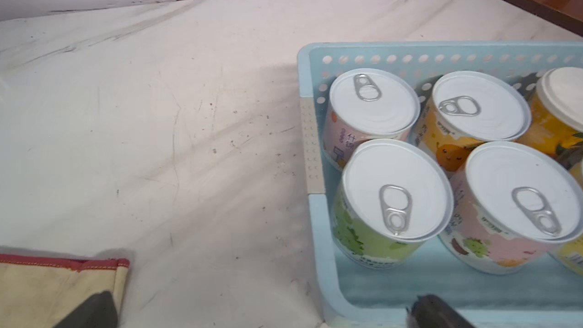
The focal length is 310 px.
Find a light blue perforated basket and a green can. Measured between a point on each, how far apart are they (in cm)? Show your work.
Light blue perforated basket: pixel (541, 296), depth ≈ 23.1 cm
Green can: pixel (391, 206), depth ≈ 21.0 cm
Offset across the image ≈ 13.9 cm
Depth offset = 23.1 − 21.0 = 2.1 cm
Distance = √(offset across the image² + depth offset²) = √(13.9² + 2.1²) = 14.1 cm
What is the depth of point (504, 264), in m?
0.22
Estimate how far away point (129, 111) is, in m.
0.35
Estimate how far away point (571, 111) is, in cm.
23.9
